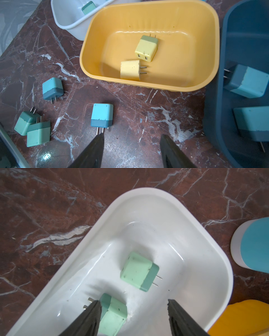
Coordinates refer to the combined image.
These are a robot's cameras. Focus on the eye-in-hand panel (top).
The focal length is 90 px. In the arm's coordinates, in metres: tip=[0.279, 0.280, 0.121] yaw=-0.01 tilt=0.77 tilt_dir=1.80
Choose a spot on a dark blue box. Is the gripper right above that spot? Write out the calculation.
Dark blue box: pixel (213, 116)
Going straight down, the gripper lands at: (143, 125)
Gap right in the image ≈ 0.103 m
Gap up in the image ≈ 0.020 m
Image right, in the arm's axes = (cos(yaw), sin(yaw)) = (cos(-0.01), sin(-0.01)) = (1.000, -0.010)
Image up, in the arm's axes = (-sin(yaw), cos(yaw)) = (0.010, 1.000)
Move = gap right × image right + gap up × image up = 0.103 × (1.000, -0.010) + 0.020 × (0.010, 1.000) = (0.103, 0.019) m
New position = tip + move = (0.279, 0.280) + (0.103, 0.019) = (0.382, 0.299) m
Distance to move = √(0.103² + 0.019²) = 0.105 m
Lined up (within 0.02 m)? 0.105 ≥ 0.02, so no
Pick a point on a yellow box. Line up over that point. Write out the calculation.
Yellow box: pixel (160, 17)
Going straight down, the gripper lands at: (143, 125)
Gap right in the image ≈ 0.047 m
Gap up in the image ≈ 0.214 m
Image right, in the arm's axes = (cos(yaw), sin(yaw)) = (cos(-0.01), sin(-0.01)) = (1.000, -0.010)
Image up, in the arm's axes = (-sin(yaw), cos(yaw)) = (0.010, 1.000)
Move = gap right × image right + gap up × image up = 0.047 × (1.000, -0.010) + 0.214 × (0.010, 1.000) = (0.049, 0.214) m
New position = tip + move = (0.279, 0.280) + (0.049, 0.214) = (0.328, 0.494) m
Distance to move = √(0.049² + 0.214²) = 0.220 m
Lined up to begin with (within 0.02 m)? 0.220 ≥ 0.02, so no
